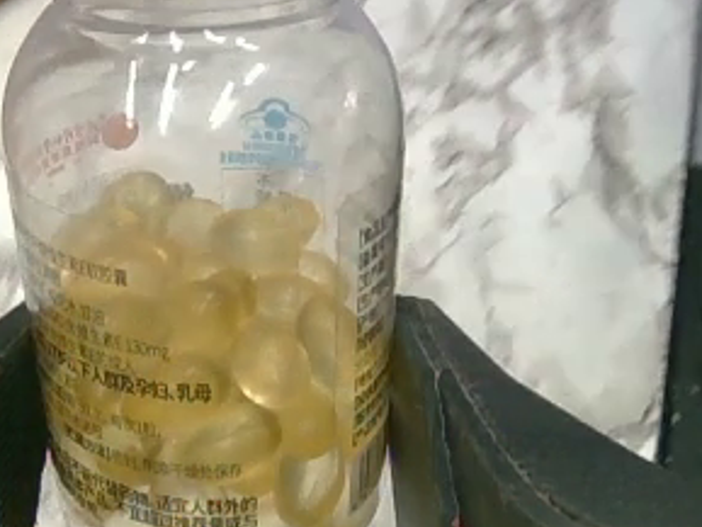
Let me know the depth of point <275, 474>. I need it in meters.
Close to 0.124 meters.
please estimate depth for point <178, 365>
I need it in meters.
It's roughly 0.114 meters from the lens.
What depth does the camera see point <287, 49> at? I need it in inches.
Maybe 4.1 inches.
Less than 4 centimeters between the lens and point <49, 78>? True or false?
false
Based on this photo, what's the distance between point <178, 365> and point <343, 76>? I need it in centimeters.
Around 3.9 centimeters.
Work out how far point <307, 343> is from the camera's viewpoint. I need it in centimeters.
Roughly 11.7 centimeters.
